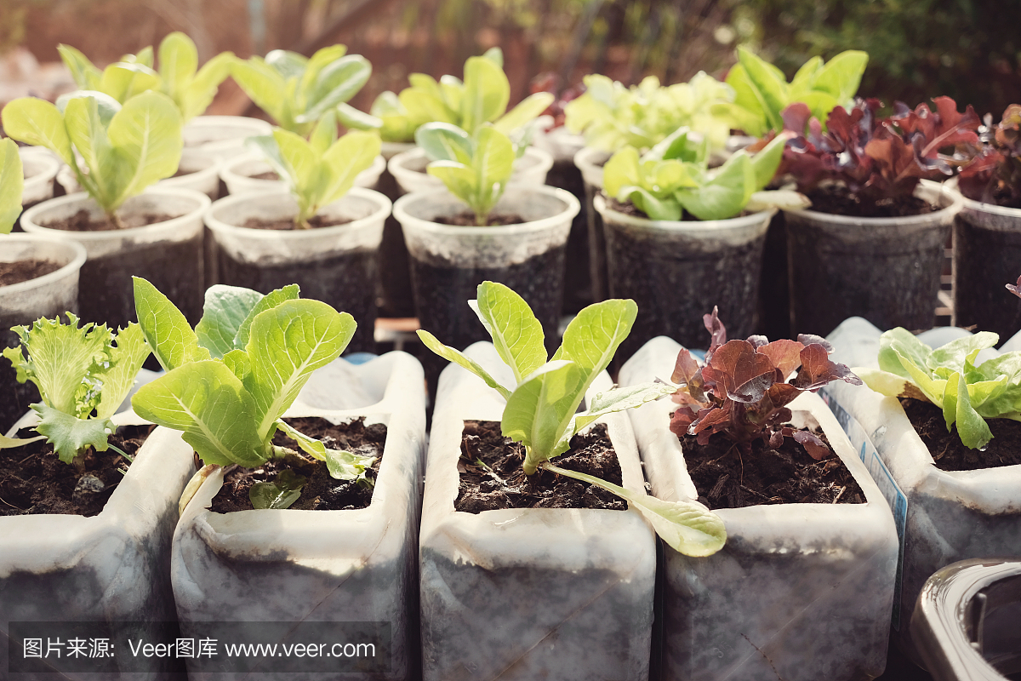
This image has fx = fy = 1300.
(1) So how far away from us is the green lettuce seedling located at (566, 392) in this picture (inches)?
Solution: 24.1
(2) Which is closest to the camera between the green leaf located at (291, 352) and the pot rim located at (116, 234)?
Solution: green leaf
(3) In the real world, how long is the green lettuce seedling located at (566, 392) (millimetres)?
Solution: 169
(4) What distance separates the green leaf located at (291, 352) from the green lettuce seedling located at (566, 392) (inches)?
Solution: 5.1
